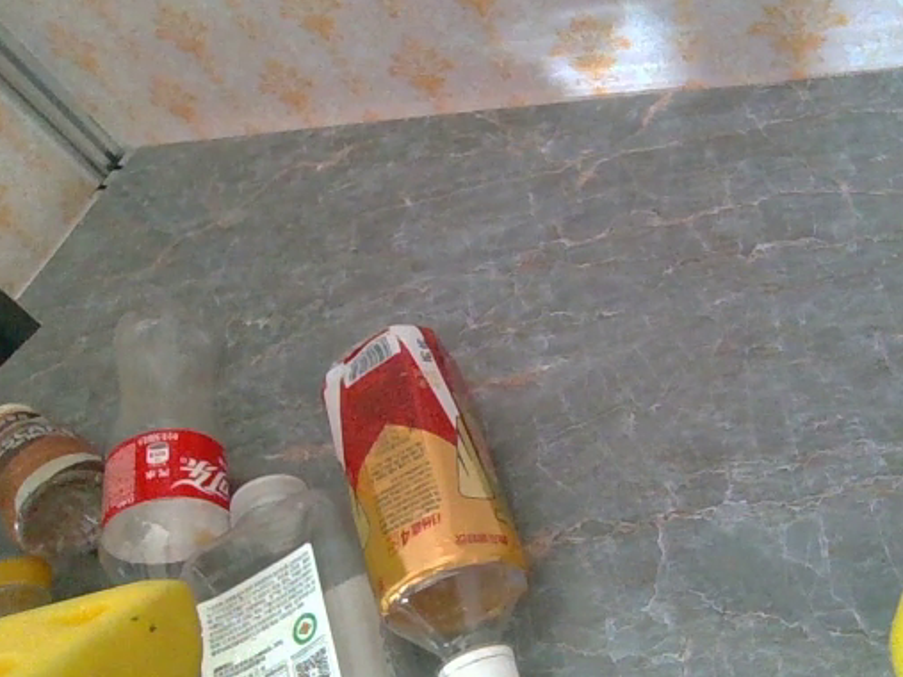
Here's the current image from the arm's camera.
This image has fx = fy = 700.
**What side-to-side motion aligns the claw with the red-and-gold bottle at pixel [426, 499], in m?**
left by 0.049 m

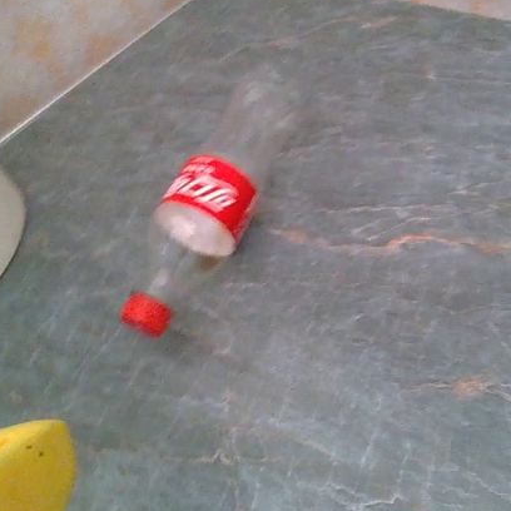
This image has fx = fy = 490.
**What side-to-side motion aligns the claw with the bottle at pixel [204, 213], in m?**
left by 0.076 m

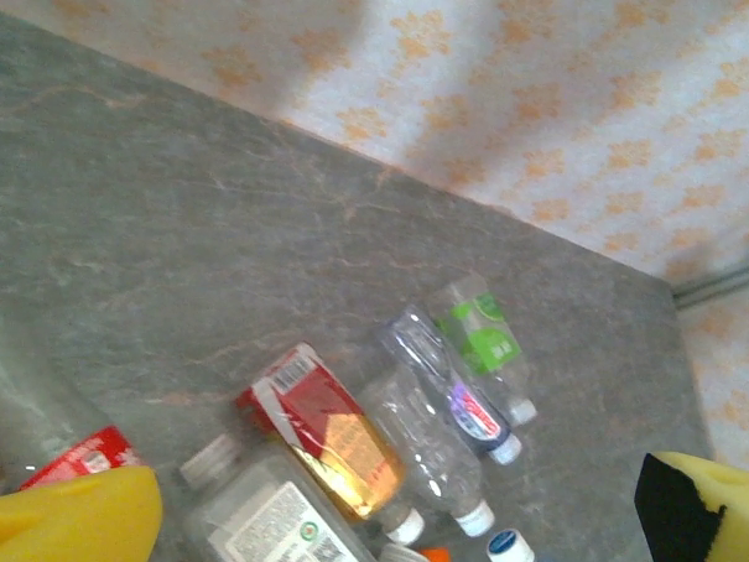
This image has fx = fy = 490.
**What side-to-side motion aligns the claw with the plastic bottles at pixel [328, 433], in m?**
left by 0.051 m

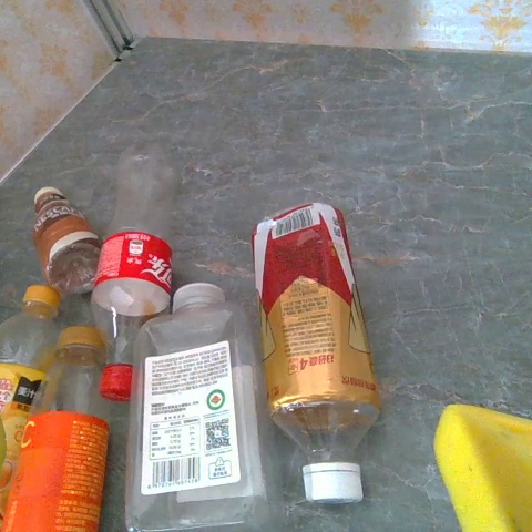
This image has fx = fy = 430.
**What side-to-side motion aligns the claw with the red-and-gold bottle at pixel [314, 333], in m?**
right by 0.054 m

